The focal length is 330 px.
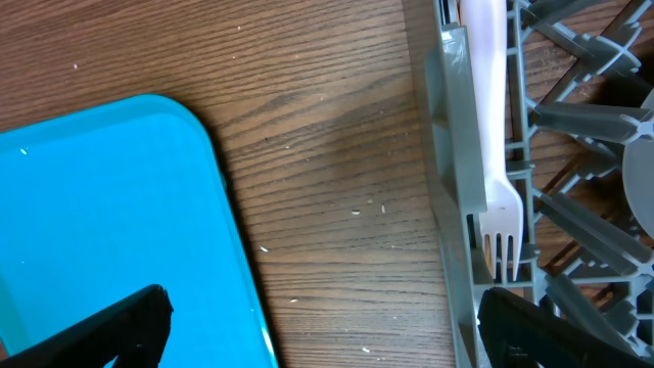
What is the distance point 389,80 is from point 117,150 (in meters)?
0.224

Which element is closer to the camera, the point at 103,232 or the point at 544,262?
the point at 544,262

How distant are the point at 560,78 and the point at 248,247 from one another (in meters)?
0.241

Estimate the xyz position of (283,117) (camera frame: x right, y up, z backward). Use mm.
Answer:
(-29, 47, -235)

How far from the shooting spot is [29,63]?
10.74 inches

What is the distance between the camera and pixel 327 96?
0.739ft

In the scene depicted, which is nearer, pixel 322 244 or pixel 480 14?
pixel 480 14

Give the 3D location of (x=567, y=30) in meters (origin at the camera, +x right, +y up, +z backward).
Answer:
(0.128, 0.080, -0.173)

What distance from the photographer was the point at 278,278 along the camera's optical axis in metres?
0.269

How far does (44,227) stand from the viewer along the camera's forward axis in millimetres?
310

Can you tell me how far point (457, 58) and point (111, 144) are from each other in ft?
0.891

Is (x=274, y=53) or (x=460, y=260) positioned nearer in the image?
(x=460, y=260)

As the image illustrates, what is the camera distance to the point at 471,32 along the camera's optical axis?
0.554 feet

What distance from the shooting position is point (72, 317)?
0.332m

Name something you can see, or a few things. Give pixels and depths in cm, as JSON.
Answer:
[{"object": "rack", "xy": [456, 204], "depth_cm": 12.8}, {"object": "teal tray", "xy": [102, 225], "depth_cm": 29.4}]

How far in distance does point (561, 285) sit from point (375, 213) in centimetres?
12.0

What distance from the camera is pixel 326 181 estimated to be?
0.787 feet

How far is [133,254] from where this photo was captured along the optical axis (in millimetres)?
293
